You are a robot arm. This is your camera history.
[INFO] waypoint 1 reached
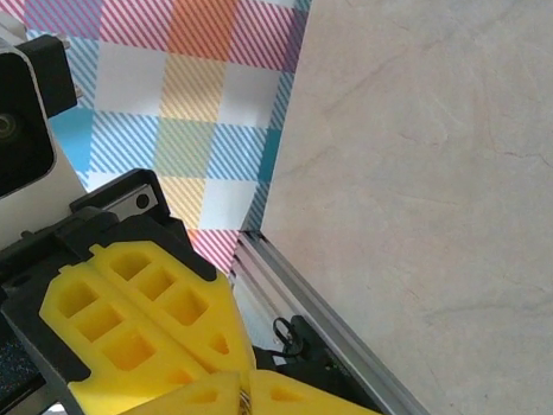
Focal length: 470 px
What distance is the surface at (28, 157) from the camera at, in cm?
13
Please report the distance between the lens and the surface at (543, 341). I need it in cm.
33
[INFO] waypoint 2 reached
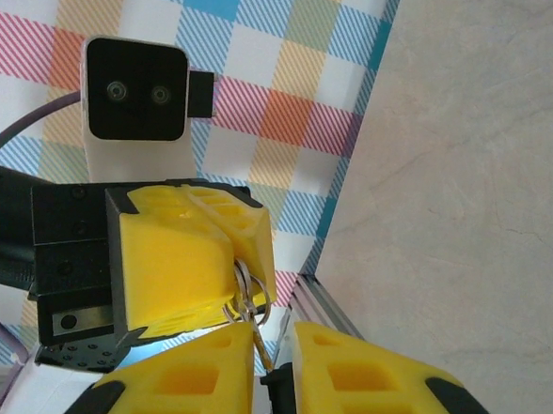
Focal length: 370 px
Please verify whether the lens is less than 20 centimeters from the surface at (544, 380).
No.
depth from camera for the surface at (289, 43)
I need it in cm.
65
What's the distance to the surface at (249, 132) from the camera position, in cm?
67
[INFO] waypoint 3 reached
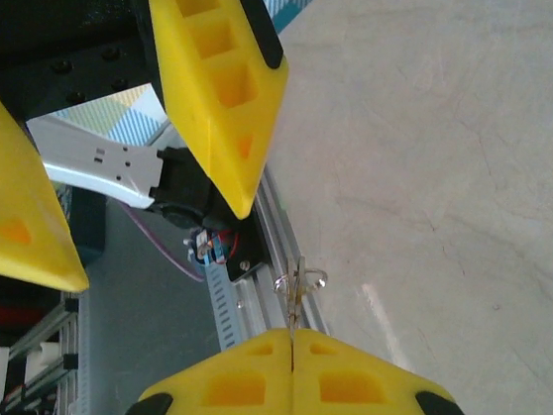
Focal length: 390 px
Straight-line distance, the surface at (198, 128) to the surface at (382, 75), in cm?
42
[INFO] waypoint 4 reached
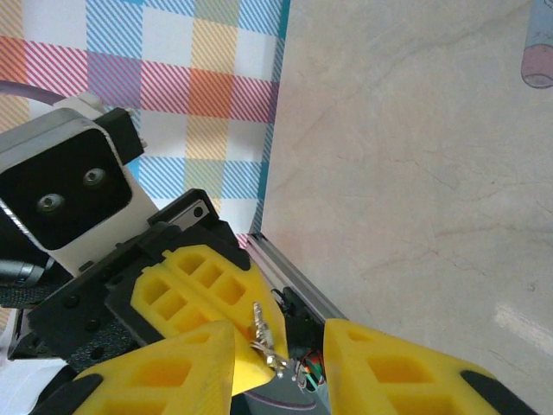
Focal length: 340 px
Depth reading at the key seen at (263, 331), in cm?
12
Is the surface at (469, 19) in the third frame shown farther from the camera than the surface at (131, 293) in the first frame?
Yes.
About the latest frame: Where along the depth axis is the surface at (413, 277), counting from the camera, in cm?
37
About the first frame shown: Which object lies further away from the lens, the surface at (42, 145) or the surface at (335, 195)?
surface at (335, 195)
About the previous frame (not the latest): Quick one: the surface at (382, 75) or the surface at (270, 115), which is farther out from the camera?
surface at (382, 75)
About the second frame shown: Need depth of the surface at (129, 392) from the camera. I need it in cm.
6
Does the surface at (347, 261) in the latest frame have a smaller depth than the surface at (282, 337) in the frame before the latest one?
No.
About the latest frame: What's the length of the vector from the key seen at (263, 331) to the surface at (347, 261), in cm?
37
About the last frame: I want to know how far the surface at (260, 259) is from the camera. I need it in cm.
75
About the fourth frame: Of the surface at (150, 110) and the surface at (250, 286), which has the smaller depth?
surface at (250, 286)
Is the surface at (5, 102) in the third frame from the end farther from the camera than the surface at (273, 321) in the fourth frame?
Yes.
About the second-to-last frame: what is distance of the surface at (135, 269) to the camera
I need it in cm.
71
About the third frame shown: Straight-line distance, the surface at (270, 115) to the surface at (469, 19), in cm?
42
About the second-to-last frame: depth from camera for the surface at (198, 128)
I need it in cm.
11
